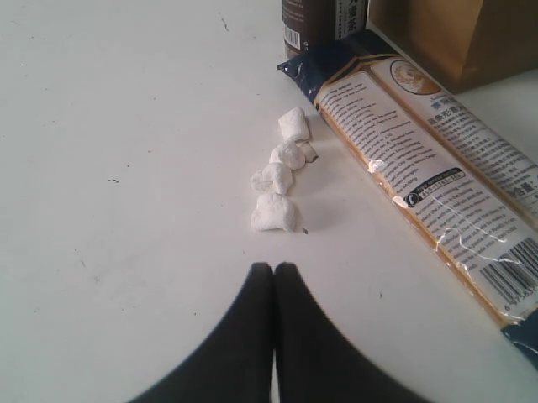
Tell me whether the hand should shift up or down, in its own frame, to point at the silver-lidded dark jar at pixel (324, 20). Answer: up
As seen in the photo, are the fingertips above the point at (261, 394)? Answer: yes
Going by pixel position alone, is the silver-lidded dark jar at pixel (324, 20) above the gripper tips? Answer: yes
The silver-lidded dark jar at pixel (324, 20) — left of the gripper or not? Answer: no
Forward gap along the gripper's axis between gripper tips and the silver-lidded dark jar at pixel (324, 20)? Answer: 25.7 centimetres
